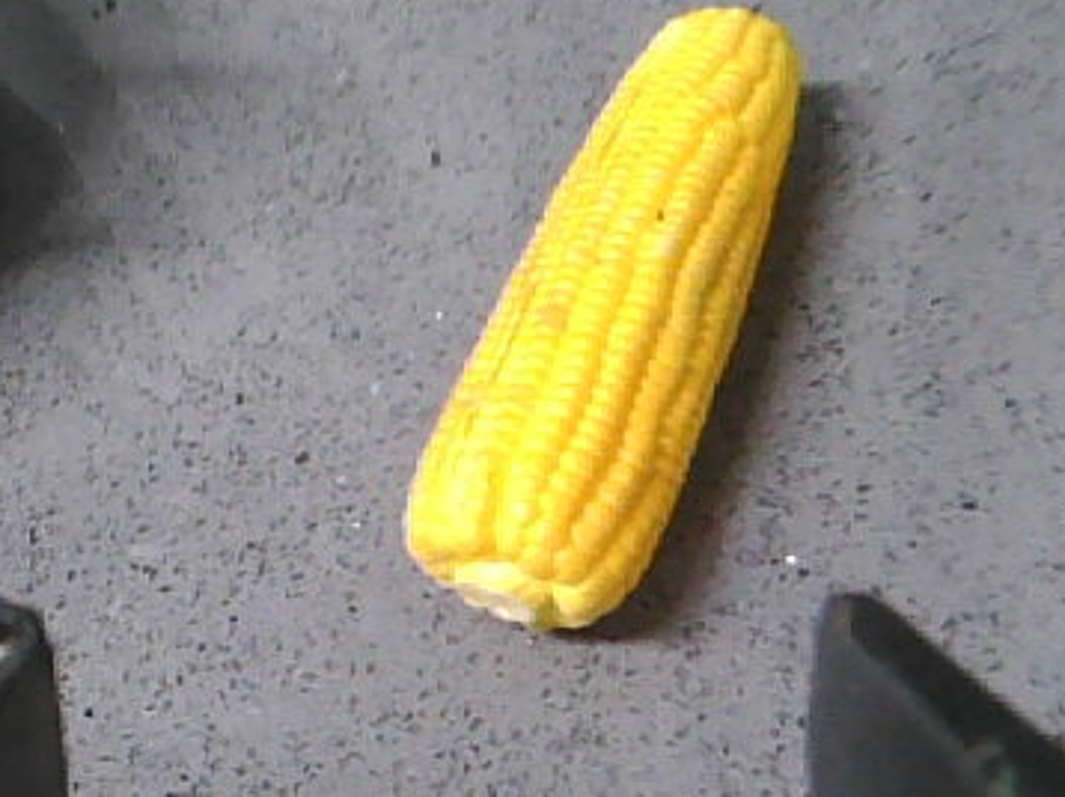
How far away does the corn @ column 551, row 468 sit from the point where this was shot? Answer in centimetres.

It's roughly 27.7 cm from the lens.

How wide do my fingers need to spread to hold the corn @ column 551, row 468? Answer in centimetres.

My estimate is 4.8 cm.

